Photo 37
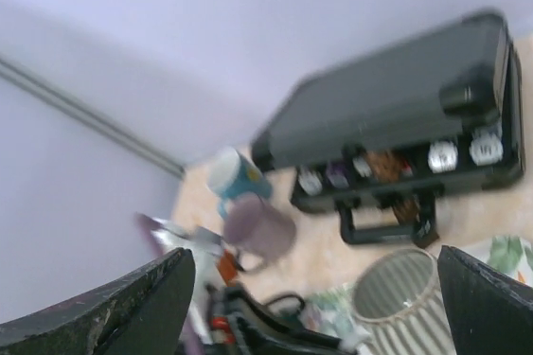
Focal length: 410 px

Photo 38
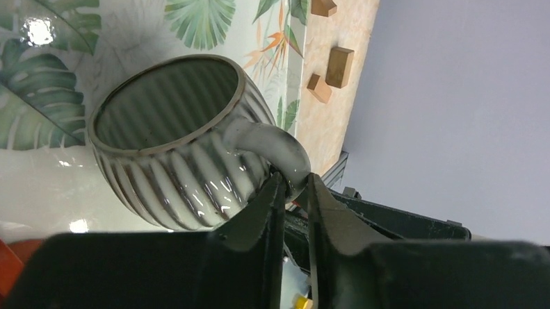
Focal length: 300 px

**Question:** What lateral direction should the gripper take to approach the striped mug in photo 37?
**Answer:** right

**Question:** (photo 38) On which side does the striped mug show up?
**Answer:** left

